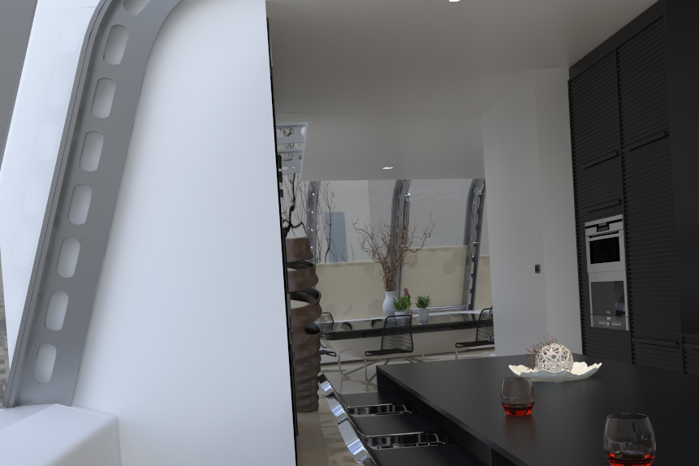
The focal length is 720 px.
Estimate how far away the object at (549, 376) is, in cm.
282.3
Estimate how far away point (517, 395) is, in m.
2.049
